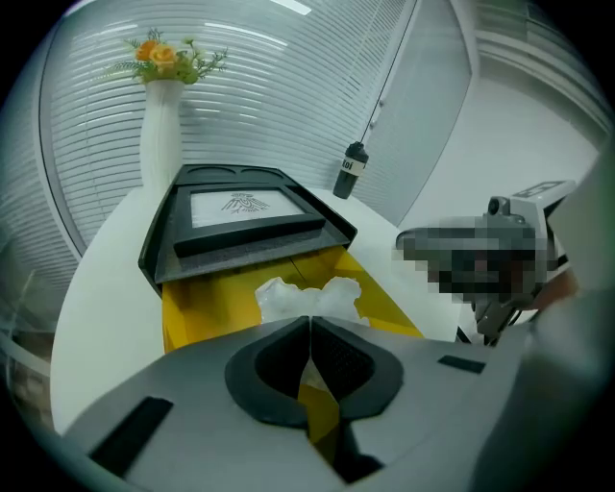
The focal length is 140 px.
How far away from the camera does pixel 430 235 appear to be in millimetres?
111

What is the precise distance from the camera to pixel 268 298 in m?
0.128

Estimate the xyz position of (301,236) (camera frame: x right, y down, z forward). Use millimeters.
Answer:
(-9, -9, 156)

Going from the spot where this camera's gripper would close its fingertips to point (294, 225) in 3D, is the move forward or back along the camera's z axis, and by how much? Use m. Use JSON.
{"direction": "forward", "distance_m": 0.038}

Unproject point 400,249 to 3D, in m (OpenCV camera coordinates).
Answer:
(0.095, 0.004, 0.138)

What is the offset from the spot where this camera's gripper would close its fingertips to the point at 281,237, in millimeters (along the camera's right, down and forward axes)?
(-37, -61, 34)

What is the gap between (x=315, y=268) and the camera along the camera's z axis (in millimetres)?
199

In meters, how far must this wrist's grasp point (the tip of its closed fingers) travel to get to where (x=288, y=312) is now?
0.029

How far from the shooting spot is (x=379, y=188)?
798 millimetres

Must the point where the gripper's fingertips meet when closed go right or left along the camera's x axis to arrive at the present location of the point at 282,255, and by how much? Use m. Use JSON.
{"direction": "left", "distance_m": 0.033}

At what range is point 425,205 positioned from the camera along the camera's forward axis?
117.1 cm

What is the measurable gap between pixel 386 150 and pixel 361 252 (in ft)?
2.164

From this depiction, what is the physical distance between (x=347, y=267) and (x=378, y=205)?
2.966 ft

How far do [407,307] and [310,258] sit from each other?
0.186m

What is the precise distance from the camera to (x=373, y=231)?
39.9 centimetres

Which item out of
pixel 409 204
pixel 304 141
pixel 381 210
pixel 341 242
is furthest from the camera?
pixel 409 204

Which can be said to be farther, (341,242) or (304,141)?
(304,141)

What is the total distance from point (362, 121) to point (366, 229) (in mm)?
465

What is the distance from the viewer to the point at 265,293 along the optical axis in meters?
0.129

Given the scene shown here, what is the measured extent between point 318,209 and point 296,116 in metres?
0.374

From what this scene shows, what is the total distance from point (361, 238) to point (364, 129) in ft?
1.608

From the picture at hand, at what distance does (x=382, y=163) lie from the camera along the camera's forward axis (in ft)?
2.186

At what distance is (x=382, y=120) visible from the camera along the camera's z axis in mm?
477

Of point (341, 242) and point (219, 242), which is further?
point (341, 242)

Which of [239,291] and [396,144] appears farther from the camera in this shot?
[396,144]

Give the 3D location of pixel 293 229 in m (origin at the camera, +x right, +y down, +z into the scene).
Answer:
(-0.017, -0.017, 0.151)

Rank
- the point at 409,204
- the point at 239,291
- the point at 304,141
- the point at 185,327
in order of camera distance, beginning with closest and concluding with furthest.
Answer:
the point at 185,327 → the point at 239,291 → the point at 304,141 → the point at 409,204
